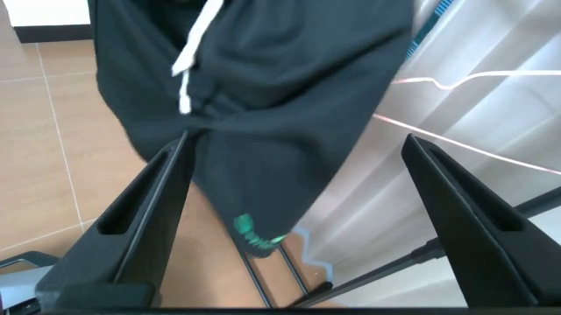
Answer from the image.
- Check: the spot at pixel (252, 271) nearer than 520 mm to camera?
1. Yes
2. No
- 2.
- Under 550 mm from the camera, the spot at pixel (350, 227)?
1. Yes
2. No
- 2.
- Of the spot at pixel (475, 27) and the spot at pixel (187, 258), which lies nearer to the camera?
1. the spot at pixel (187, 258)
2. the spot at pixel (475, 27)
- 2.
